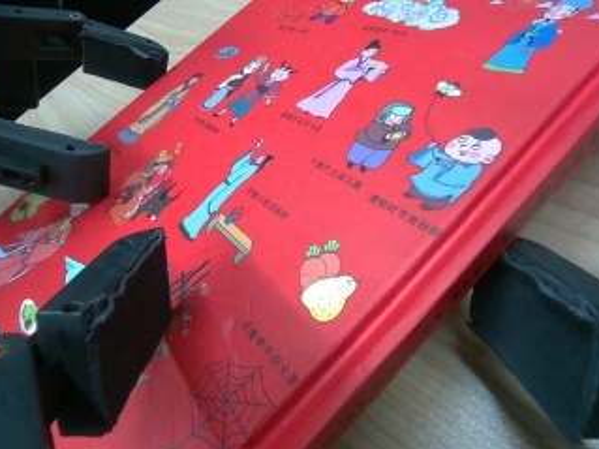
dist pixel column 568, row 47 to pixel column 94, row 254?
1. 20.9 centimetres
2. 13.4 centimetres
2
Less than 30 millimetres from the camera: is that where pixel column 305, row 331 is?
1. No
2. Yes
1
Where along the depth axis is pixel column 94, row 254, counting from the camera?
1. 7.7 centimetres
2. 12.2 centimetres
2
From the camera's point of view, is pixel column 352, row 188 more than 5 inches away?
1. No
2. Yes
1
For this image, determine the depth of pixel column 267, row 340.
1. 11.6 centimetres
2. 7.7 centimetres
2
